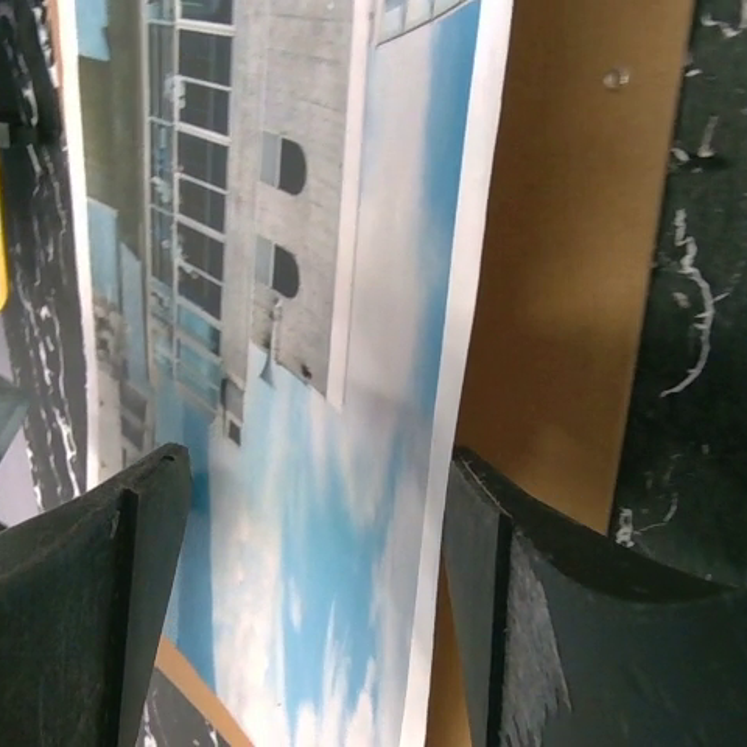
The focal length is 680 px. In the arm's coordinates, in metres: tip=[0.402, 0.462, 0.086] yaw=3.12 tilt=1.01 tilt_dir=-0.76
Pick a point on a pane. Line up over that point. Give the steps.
Pane: pixel (204, 47)
Spot straight below the gripper: (460, 412)
Gap right in the image ≈ -0.121 m
Gap up in the image ≈ 0.108 m
Image right, in the arm's axes = (cos(yaw), sin(yaw)) = (cos(3.12), sin(3.12)) = (-1.000, 0.022)
Image up, in the arm's axes = (-sin(yaw), cos(yaw)) = (-0.022, -1.000)
Move = gap right * image right + gap up * image up = -0.121 * (-1.000, 0.022) + 0.108 * (-0.022, -1.000) = (0.119, -0.111) m
Goal = tip + move = (0.402, 0.462) + (0.119, -0.111) = (0.521, 0.351) m
Length of the move = sqrt(0.119^2 + (-0.111)^2) = 0.163 m
Lined up to begin with (within 0.02 m)? 0.163 >= 0.02, so no
